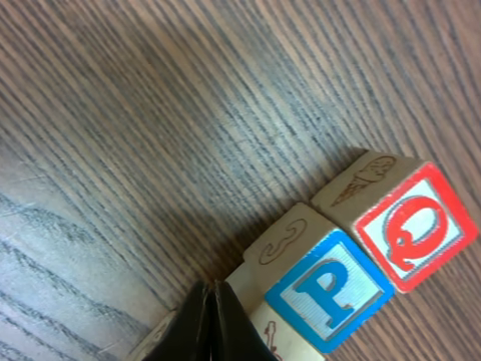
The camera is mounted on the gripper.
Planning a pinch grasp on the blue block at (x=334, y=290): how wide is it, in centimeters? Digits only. 3
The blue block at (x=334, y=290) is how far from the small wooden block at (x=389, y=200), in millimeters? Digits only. 30
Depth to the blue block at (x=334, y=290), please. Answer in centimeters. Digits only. 9
